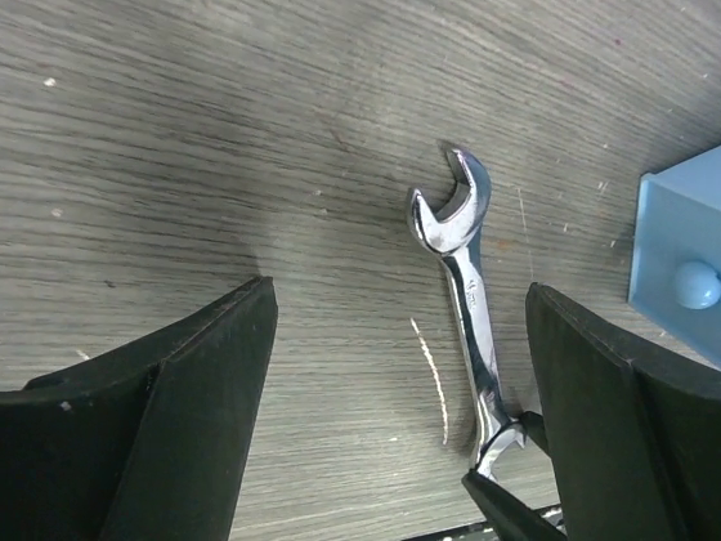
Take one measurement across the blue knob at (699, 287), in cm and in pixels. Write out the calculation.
True size ≈ 1.8 cm
Endpoints: (699, 262), (699, 308)
Size in the image = 308 - 262 = 46 px
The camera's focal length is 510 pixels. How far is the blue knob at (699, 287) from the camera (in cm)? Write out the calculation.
Distance = focal length · true size / size in the image = 510 · 1.8 / 46 = 20.0 cm
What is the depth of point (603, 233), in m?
0.219
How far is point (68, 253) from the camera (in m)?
0.123
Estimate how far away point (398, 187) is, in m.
0.160
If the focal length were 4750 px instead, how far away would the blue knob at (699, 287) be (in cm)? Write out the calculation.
Distance = focal length · true size / size in the image = 4750 · 1.8 / 46 = 185.9 cm
